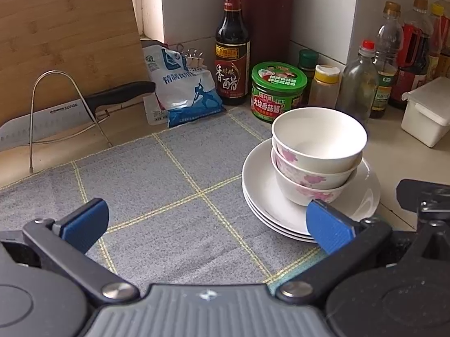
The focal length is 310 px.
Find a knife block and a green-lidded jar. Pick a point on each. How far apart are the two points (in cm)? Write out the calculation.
Knife block: at (266, 3), depth ≈ 54.1 cm
Green-lidded jar: at (277, 82), depth ≈ 52.3 cm
Difference across the image ≈ 15.9 cm
Depth difference = 54.1 − 52.3 = 1.8 cm
Straight-line distance = √(difference across the image² + depth difference²) = √(15.9² + 1.8²) = 16.0 cm
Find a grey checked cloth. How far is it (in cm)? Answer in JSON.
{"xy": [182, 224], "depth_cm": 36.7}
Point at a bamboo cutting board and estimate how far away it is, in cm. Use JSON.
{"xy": [71, 20], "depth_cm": 44.0}
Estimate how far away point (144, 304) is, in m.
0.052
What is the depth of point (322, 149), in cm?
36.8
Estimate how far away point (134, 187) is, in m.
0.422
